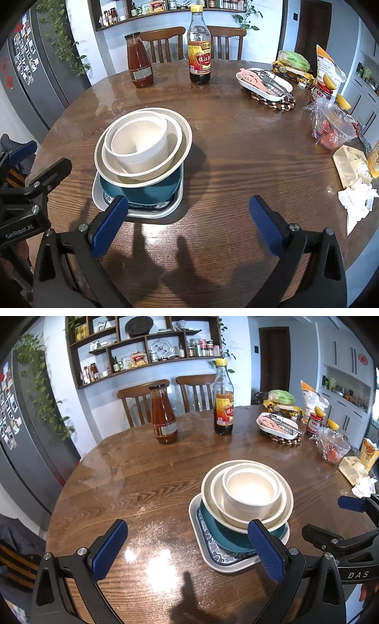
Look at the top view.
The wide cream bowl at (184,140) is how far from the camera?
Approx. 0.186 metres.
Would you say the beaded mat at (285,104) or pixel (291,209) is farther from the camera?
The beaded mat at (285,104).
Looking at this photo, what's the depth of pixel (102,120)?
Approx. 0.336 metres.
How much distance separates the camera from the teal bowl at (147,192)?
Approx. 0.176 metres.
